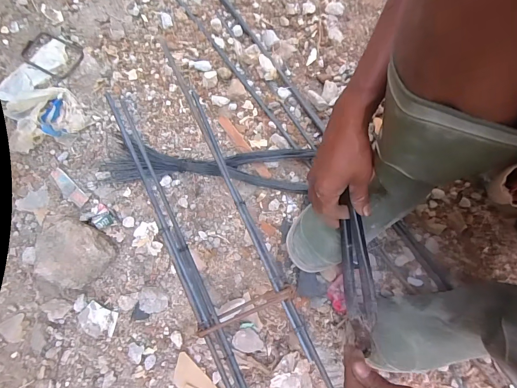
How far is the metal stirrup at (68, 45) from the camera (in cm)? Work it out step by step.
Opposite edges: (28, 41), (77, 67)
True size ≈ 10.9 cm
Size in the image = √((77 − 28)² + (67 − 41)²) = 55 px
Focal length ≈ 320 px
Depth = focal length × true size / size in the image = 320 × 10.9 / 55 = 63.4 cm
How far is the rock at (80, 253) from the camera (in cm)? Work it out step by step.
Opposite edges: (34, 253), (116, 253)
True size ≈ 13.2 cm
Size in the image = 116 − 34 = 82 px
Depth = focal length × true size / size in the image = 320 × 13.2 / 82 = 51.5 cm
